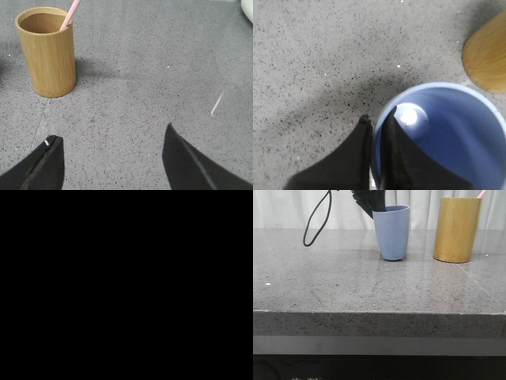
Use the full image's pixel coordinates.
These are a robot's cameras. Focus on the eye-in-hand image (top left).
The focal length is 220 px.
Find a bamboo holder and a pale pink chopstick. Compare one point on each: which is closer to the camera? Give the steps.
Bamboo holder: at (49, 54), depth ≈ 32.6 cm
Pale pink chopstick: at (73, 7), depth ≈ 29.5 cm
Compare the depths: 29.5 < 32.6
Answer: pale pink chopstick
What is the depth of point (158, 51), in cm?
50.6
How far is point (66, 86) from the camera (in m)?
0.391
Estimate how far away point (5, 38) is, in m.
0.515
